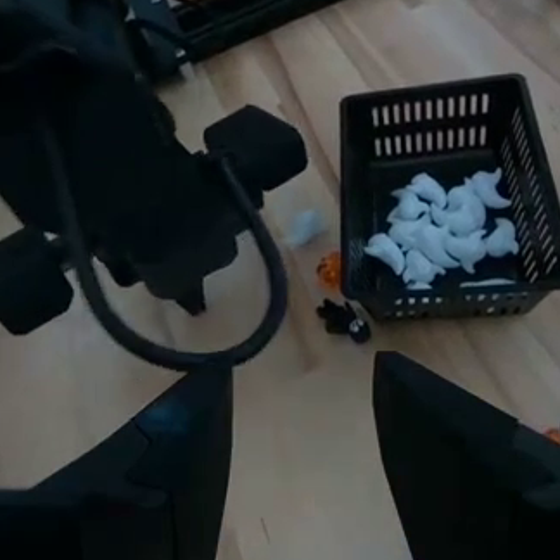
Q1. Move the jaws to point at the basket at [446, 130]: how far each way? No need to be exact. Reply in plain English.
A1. 122 mm right and 14 mm up to line up with the basket at [446, 130].

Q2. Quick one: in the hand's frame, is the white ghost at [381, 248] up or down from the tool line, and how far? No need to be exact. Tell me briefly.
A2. You'd move 51 mm down.

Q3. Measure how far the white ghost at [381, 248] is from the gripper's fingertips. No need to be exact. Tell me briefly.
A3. The gap is 252 mm.

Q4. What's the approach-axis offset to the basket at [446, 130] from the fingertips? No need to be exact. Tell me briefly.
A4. The basket at [446, 130] is 291 mm ahead.

